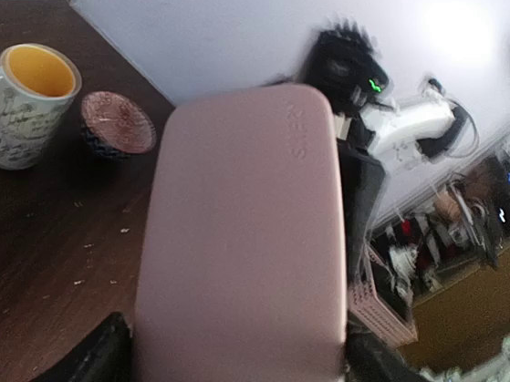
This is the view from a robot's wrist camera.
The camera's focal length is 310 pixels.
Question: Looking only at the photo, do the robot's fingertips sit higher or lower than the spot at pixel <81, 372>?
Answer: higher

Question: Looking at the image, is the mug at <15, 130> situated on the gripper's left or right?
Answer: left

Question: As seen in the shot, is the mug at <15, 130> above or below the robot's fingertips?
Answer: above

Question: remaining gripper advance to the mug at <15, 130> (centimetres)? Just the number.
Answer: 18.2

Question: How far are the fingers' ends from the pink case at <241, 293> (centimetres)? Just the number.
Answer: 2.5

